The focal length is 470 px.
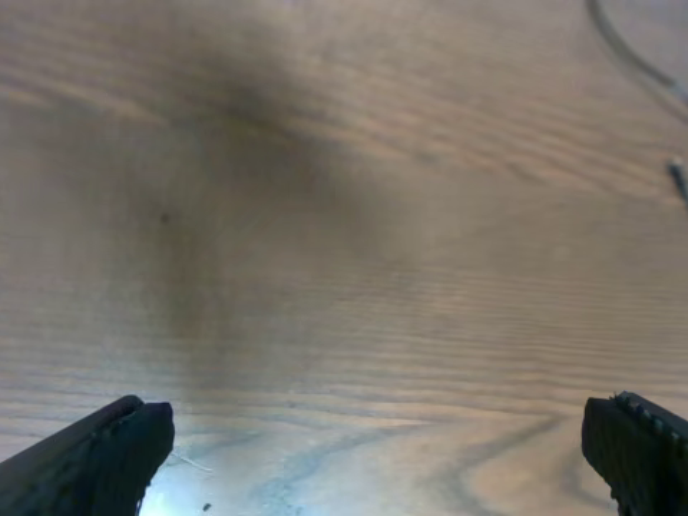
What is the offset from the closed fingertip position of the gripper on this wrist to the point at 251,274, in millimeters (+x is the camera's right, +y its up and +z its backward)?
(-62, 24, -193)

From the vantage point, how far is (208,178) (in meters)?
0.292

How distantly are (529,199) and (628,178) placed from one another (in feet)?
0.366

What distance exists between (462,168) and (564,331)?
0.479 ft

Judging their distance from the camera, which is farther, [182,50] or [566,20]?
[566,20]

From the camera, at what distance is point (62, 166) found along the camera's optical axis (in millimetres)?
272

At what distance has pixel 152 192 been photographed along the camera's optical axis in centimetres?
28.2

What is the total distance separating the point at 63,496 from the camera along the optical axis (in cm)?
7.0

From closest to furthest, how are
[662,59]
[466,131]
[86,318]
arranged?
1. [86,318]
2. [466,131]
3. [662,59]

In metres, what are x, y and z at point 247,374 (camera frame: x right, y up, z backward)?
(-0.056, -0.068, -0.277)

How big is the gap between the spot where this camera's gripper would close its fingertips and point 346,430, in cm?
20.4

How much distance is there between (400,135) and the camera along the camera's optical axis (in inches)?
13.15

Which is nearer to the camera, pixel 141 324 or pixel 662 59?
pixel 141 324

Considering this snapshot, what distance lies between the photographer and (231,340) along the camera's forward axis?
0.278m

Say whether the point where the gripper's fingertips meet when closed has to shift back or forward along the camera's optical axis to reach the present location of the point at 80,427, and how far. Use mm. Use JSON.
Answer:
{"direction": "back", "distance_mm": 17}

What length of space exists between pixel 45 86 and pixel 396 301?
24.4cm

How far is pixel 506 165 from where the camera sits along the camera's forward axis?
0.355 metres

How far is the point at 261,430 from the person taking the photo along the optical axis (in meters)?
0.273

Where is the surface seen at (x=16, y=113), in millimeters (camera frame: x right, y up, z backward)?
(-182, 80, -271)

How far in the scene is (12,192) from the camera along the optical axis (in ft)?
0.864

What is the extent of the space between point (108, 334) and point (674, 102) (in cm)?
51.3

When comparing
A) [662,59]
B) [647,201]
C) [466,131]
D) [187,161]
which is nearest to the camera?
[187,161]

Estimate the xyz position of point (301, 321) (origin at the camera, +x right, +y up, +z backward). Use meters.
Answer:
(-0.026, -0.039, -0.291)

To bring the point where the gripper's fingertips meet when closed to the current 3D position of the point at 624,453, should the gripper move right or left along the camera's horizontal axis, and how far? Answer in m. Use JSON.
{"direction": "right", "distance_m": 0.044}

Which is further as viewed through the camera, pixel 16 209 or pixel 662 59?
pixel 662 59

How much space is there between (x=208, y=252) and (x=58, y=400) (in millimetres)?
108

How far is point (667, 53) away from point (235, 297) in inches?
18.49
